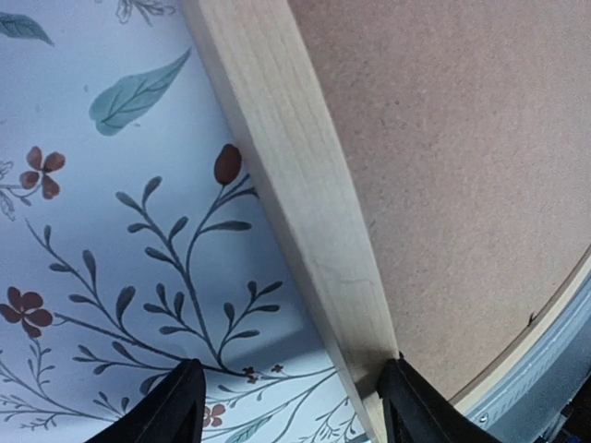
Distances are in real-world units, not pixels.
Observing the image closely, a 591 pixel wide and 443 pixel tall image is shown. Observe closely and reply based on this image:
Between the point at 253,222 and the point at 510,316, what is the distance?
0.462 ft

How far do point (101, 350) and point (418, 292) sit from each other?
110 millimetres

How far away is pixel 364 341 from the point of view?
8.6cm

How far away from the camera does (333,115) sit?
7.8 centimetres

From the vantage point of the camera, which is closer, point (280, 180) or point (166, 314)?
point (280, 180)

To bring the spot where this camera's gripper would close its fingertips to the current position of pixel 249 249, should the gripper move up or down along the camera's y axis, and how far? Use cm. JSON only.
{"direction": "up", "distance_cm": 4.2}

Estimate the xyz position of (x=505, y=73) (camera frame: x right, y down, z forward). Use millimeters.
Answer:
(83, -56, 95)

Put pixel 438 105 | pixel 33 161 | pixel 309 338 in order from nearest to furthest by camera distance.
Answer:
pixel 33 161 → pixel 438 105 → pixel 309 338

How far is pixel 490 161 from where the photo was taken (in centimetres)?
10.1

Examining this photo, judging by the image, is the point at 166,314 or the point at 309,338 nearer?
the point at 166,314

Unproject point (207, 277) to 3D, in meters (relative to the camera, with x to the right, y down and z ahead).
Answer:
(-0.026, 0.018, 0.092)

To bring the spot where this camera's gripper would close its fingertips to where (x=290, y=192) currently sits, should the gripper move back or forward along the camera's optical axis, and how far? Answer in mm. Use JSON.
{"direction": "back", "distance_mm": 23}

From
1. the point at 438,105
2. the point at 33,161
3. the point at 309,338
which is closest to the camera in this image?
the point at 33,161

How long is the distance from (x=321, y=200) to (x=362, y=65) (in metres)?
0.039

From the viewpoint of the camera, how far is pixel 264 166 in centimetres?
6.8

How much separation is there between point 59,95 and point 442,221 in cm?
12.3

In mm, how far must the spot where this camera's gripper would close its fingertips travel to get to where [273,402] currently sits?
32

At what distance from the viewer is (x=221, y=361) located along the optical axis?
100 millimetres

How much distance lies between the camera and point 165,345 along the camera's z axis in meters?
0.092

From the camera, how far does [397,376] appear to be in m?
0.081

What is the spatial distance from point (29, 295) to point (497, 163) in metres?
0.170

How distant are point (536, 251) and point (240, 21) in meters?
0.165

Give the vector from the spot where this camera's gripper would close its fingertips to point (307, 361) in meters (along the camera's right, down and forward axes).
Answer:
(0.005, 0.004, 0.019)

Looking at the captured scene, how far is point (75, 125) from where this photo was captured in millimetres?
68

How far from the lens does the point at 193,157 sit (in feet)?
0.269

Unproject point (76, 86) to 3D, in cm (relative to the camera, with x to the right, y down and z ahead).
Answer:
(-5.8, -3.5, 6.6)
